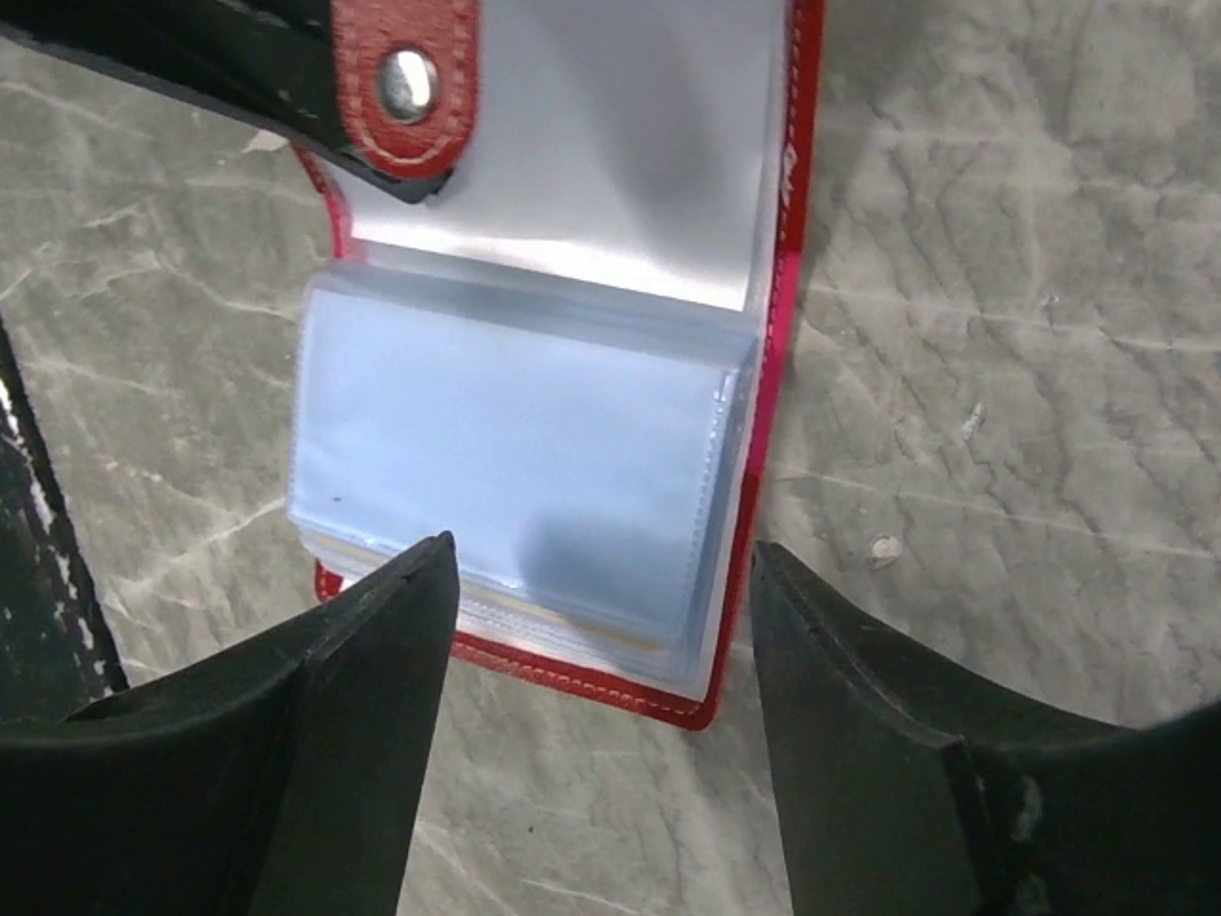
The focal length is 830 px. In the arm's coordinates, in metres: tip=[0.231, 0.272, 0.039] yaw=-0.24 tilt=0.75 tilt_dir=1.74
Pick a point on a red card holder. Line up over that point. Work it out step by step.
Red card holder: pixel (573, 205)
Spot straight below the gripper: (618, 543)
Offset right in the image ≈ -0.016 m
Offset up in the image ≈ 0.064 m
Image right, in the arm's axes = (cos(yaw), sin(yaw)) = (cos(-0.24), sin(-0.24)) = (0.971, -0.238)
Image up, in the arm's axes = (-sin(yaw), cos(yaw)) = (0.238, 0.971)
Move = offset right * image right + offset up * image up = -0.016 * (0.971, -0.238) + 0.064 * (0.238, 0.971) = (0.000, 0.066) m
Goal = tip + move = (0.231, 0.272) + (0.000, 0.066) = (0.231, 0.338) m
Length of the move = sqrt(0.000^2 + 0.066^2) = 0.066 m
Lined up before moving (within 0.02 m)? 0.066 >= 0.02, so no
